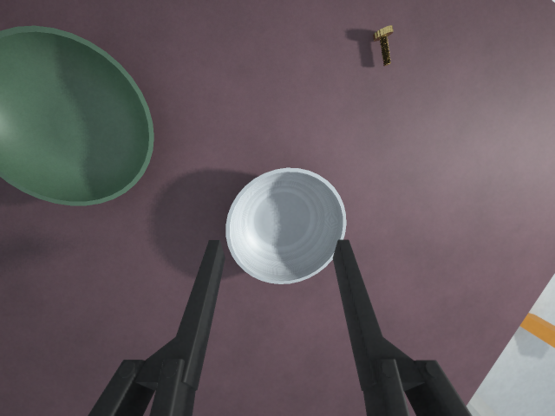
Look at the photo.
I'd like the distance from the camera to the point at <289, 397>. Roughly is fine. Spell it out. Twenty-seven centimetres
I'd like the distance from the camera to the bowl seen at <285, 225>. Roughly is fine. Spell it out. Twenty-one centimetres
I'd like the distance from the camera to the point at <507, 361>. Roughly is fine. Spell it out. One hundred sixty-eight centimetres
